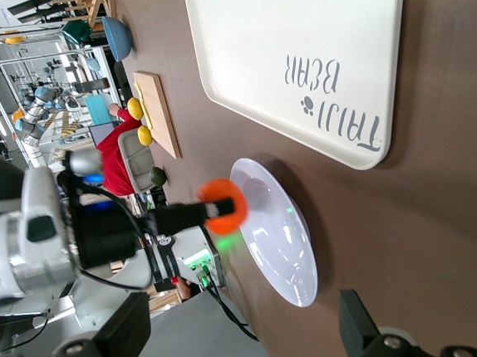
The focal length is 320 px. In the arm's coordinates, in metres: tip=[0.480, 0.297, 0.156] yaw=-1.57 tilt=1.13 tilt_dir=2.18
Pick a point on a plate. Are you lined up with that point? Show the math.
Plate: at (274, 231)
Where the gripper would land, going straight down: (441, 192)
Error right in the image: about -0.199 m
Error up in the image: about -0.217 m
Image right, in the arm's axes = (cos(yaw), sin(yaw)) = (cos(-1.57), sin(-1.57)) = (0.001, -1.000)
Image up, in the arm's axes = (-sin(yaw), cos(yaw)) = (1.000, 0.001)
Move = error right * image right + error up * image up = -0.199 * (0.001, -1.000) + (-0.217) * (1.000, 0.001) = (-0.217, 0.199) m
Target = tip + move = (0.480, 0.297) + (-0.217, 0.199) = (0.263, 0.496) m
Length of the move = sqrt((-0.217)^2 + 0.199^2) = 0.294 m
Lined up (within 0.02 m)? 0.294 >= 0.02, so no
